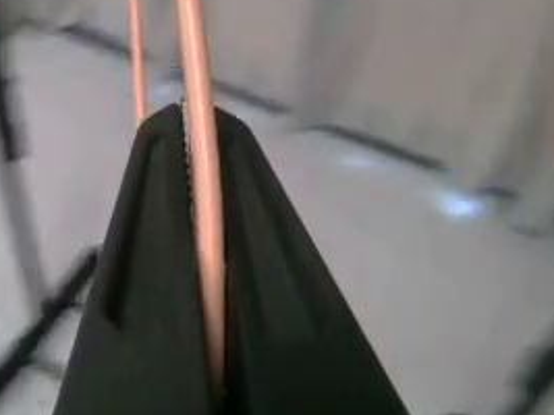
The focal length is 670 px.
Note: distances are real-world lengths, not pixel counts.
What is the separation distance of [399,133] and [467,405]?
0.626m

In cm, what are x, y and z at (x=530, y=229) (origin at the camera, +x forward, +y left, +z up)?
(155.9, -51.6, -4.0)

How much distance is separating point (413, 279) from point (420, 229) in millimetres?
132

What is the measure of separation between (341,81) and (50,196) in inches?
28.50

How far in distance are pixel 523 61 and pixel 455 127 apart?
224mm

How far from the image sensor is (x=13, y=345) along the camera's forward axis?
1180 millimetres

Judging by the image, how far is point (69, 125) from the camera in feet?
5.324

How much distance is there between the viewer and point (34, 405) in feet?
3.782

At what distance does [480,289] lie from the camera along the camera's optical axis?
1.465 meters

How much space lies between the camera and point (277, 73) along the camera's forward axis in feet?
5.498

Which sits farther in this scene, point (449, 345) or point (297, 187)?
point (297, 187)

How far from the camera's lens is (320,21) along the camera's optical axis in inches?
59.07

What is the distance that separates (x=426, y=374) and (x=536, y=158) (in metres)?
0.511

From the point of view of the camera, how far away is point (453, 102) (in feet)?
5.102

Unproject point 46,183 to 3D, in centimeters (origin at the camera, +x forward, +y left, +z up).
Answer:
(149.3, 53.2, 5.2)

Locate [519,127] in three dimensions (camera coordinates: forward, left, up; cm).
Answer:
(147.4, -47.7, 16.6)

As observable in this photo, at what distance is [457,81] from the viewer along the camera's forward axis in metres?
1.519

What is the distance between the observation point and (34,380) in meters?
1.185

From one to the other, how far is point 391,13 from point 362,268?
54.0 cm
